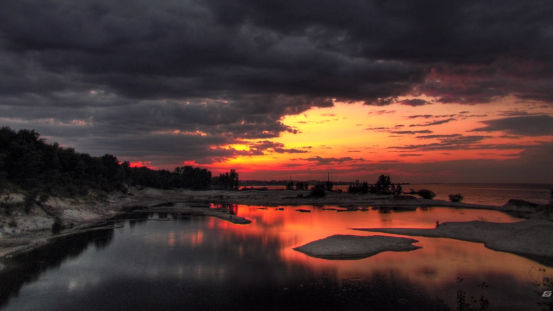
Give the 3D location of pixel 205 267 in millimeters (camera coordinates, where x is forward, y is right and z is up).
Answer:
(26641, -6524, -10335)

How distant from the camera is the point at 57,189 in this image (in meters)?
60.0

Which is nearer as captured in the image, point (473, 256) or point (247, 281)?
point (247, 281)

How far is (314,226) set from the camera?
179ft

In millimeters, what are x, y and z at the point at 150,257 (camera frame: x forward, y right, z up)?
(30797, -13386, -10846)

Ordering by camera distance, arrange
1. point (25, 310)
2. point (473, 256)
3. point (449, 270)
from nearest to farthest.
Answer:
point (25, 310) < point (449, 270) < point (473, 256)

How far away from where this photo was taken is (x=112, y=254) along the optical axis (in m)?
32.3

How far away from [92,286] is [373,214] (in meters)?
67.2

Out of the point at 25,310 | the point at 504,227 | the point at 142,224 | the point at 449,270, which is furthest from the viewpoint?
the point at 142,224

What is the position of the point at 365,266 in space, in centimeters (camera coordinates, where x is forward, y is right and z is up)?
(2680, 824, -1026)

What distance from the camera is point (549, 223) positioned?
113 feet

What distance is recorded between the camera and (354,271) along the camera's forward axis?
25.2 meters

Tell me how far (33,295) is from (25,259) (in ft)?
39.0

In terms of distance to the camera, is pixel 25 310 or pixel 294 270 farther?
pixel 294 270

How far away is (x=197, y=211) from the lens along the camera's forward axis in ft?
261

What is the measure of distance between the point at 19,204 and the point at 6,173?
1313 cm

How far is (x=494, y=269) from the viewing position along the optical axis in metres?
26.5

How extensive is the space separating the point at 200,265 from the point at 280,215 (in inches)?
1861

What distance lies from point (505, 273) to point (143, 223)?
57.7m

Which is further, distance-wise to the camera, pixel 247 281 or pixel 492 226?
pixel 492 226

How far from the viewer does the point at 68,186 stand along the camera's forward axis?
2621 inches

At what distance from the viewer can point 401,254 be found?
3153 cm

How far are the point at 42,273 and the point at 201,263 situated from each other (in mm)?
13229
